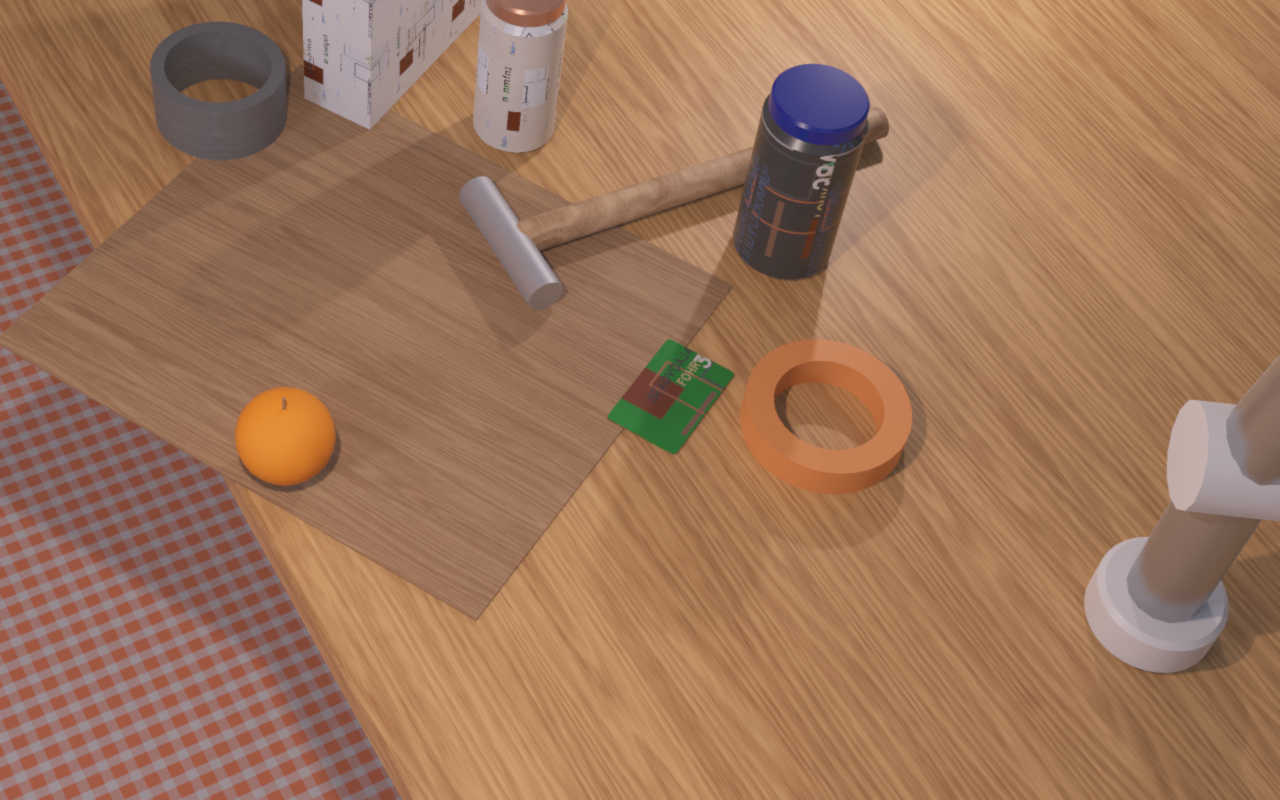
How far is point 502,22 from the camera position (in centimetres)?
132.5

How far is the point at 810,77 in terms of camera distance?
1.286 metres

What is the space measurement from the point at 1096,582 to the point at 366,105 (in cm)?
62.4

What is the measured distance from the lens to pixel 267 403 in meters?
1.179

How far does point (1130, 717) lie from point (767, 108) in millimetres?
465

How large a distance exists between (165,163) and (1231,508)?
0.776 meters

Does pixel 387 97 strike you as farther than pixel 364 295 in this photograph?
Yes

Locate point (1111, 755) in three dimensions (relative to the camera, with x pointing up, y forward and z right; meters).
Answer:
(-0.219, 1.165, 0.290)

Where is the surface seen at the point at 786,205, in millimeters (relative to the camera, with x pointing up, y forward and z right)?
(134, 1310, 101)

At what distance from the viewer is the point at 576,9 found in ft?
5.016

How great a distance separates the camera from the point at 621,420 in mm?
1275

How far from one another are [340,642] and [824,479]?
1.092ft

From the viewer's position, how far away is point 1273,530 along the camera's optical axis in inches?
50.74

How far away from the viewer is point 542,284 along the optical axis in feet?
4.287

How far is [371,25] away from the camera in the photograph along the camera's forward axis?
133.4 centimetres

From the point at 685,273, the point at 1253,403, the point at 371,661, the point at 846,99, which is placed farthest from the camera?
the point at 685,273

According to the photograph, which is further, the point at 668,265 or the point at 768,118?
the point at 668,265
